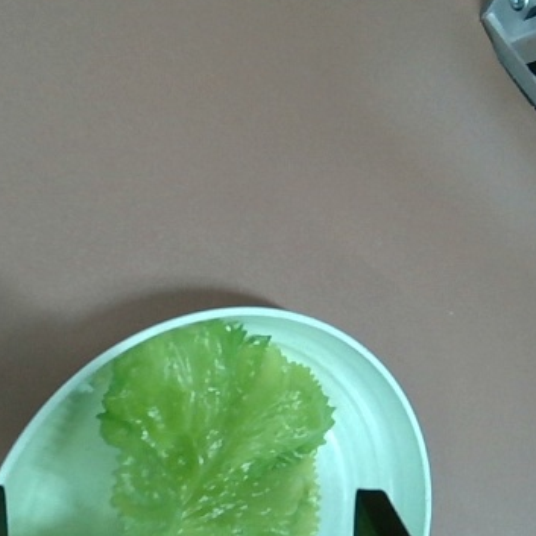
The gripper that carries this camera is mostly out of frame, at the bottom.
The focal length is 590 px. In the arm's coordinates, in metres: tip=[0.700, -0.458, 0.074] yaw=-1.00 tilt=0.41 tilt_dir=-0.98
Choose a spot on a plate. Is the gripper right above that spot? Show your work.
Plate: pixel (55, 471)
Spot straight below the gripper: (127, 458)
Offset right in the picture ≈ -0.025 m
Offset up in the picture ≈ -0.004 m
Picture right, in the arm's axes = (cos(yaw), sin(yaw)) = (cos(-1.00), sin(-1.00)) = (0.540, -0.841)
Picture up, in the arm's axes = (-sin(yaw), cos(yaw)) = (0.841, 0.540)
Move = offset right * picture right + offset up * picture up = -0.025 * (0.540, -0.841) + (-0.004) * (0.841, 0.540) = (-0.017, 0.019) m
New position = tip + move = (0.700, -0.458) + (-0.017, 0.019) = (0.683, -0.439) m
Distance to move = sqrt((-0.017)^2 + 0.019^2) = 0.025 m
Lined up (within 0.02 m)? 0.025 >= 0.02, so no
